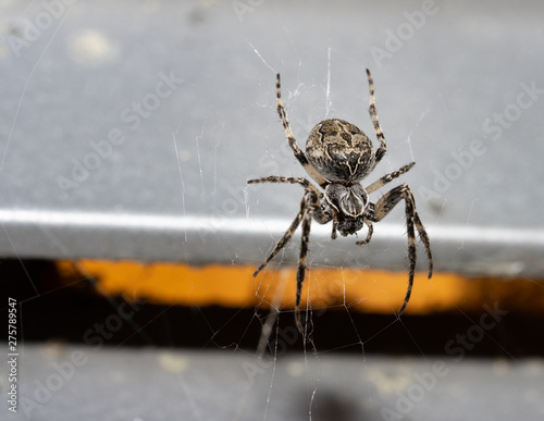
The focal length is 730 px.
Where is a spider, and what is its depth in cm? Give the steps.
Pixel: (344, 188)
Edge pixels: (279, 75), (398, 317)
Size in the image = √((398 - 279)² + (317 - 75)²) = 270 px
Actual size ≈ 2.8 cm
Distance = focal length × actual size / size in the image = 730 × 2.8 / 270 = 7.6 cm
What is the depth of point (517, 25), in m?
0.09
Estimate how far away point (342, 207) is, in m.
0.08
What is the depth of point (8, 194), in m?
0.07
